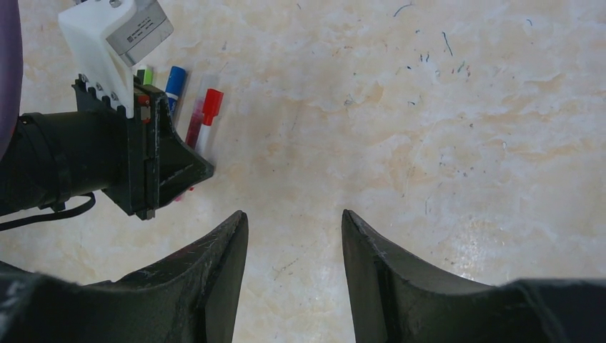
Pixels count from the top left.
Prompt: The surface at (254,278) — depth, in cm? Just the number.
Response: 30.4

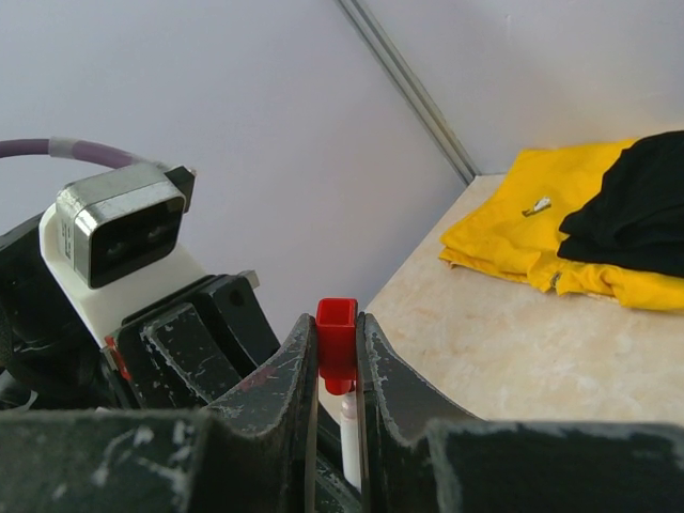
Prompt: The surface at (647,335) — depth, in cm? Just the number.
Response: 44.6

